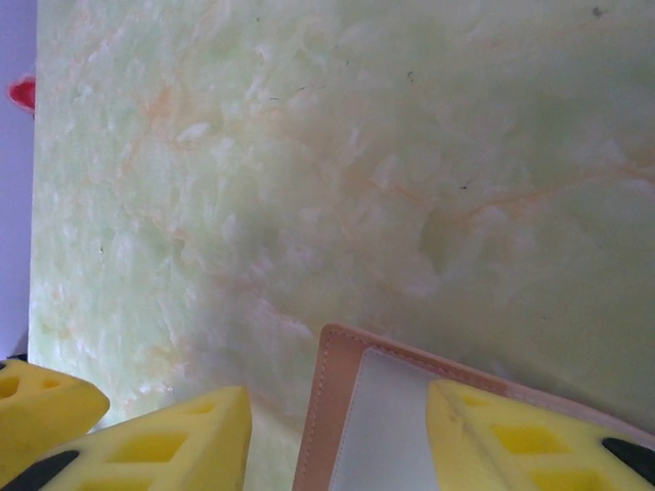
Tell me: the spot at pixel (214,208) or the spot at pixel (4,311), which is nearer the camera?
=> In the depth comparison of the spot at pixel (214,208) and the spot at pixel (4,311), the closer one is the spot at pixel (214,208).
Of the spot at pixel (90,263) and the spot at pixel (160,26), which has the smaller depth?
=> From the camera's viewpoint, the closer of the spot at pixel (90,263) and the spot at pixel (160,26) is the spot at pixel (160,26).
Along the viewing direction, how far away is the spot at pixel (136,57), in inches?
=> The distance between the camera and the spot at pixel (136,57) comes out to 10.2 inches.
Work out which of the spot at pixel (199,139) and the spot at pixel (459,20) is closer to the camera.
=> When the spot at pixel (199,139) and the spot at pixel (459,20) are compared by distance to the camera, the closer is the spot at pixel (459,20).
How long would a straight line from the spot at pixel (90,263) to the spot at pixel (199,139) be, in inches?
=> As the crow flies, the spot at pixel (90,263) to the spot at pixel (199,139) is 6.8 inches.
Compute the norm of the vector from the spot at pixel (214,208) to the spot at pixel (459,20). Answer in inches.
=> The spot at pixel (214,208) and the spot at pixel (459,20) are 5.5 inches apart.
Straight-line distance, the spot at pixel (4,311) to the spot at pixel (160,26), in inches?
=> The spot at pixel (4,311) and the spot at pixel (160,26) sit about 16.9 inches from each other.
